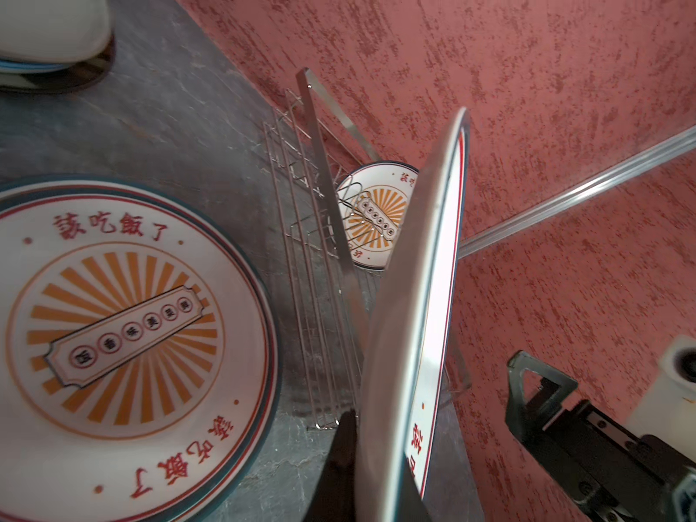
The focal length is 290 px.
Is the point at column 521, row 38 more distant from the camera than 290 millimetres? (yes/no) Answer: yes
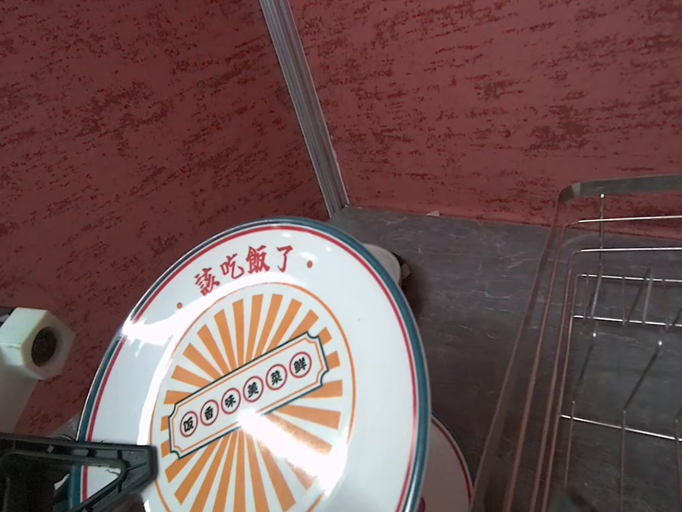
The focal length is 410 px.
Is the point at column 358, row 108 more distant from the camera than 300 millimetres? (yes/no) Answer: yes
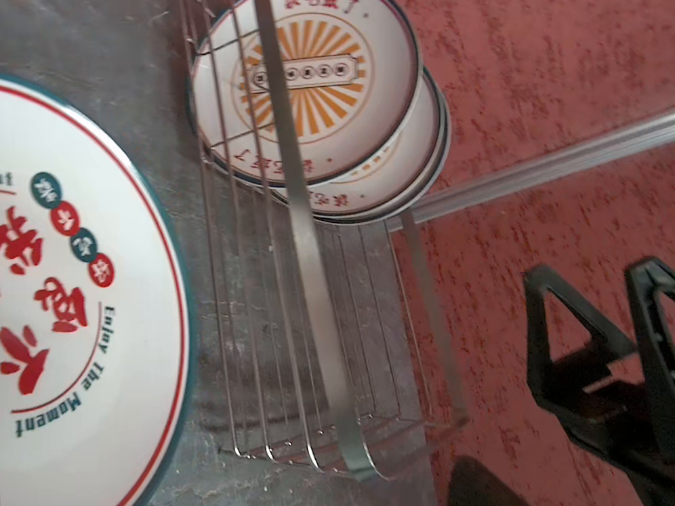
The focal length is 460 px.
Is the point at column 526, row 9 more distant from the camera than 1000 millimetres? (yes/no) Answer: no
